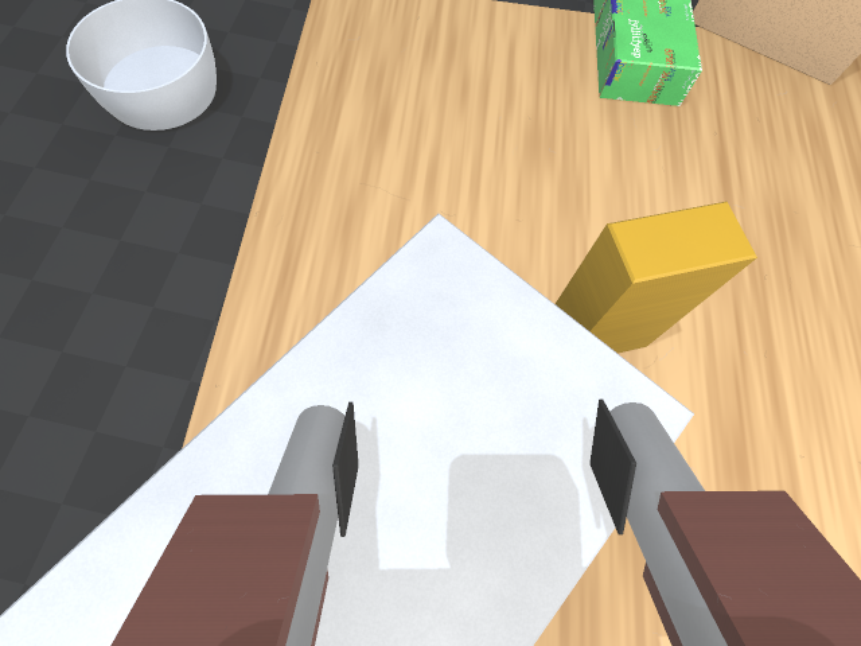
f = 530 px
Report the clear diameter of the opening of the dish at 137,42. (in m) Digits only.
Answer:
0.060
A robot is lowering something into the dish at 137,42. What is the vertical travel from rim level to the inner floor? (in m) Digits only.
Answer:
0.025
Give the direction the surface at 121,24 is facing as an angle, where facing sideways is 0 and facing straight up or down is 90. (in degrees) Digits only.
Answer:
5
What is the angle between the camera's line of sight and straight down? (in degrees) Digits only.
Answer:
23
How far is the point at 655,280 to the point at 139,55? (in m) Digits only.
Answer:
0.279
